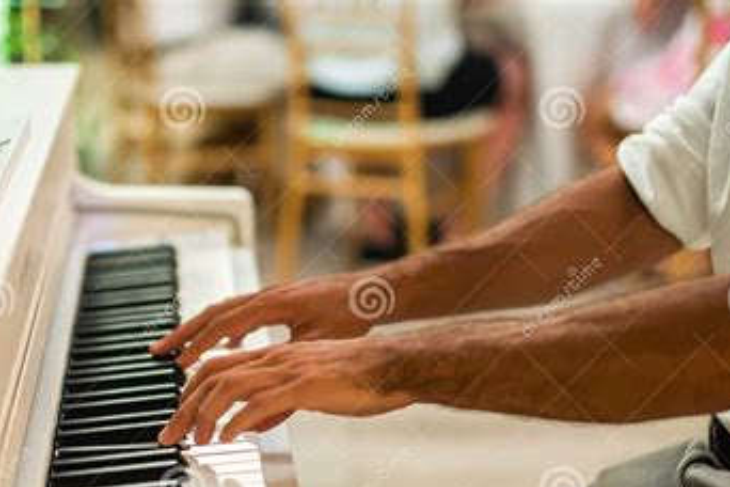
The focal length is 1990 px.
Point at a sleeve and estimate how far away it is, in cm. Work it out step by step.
Location: (677, 161)
Opposite edges: (667, 229), (726, 48)
Size in the image = √((726 − 667)² + (229 − 48)²) = 190 px
Physical size ≈ 17.5 cm
Distance from the camera = focal length × physical size ÷ size in the image = 1990 × 17.5 ÷ 190 = 183.3 cm
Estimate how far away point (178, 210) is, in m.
2.175
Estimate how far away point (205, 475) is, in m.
1.597
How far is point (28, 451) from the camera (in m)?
1.612
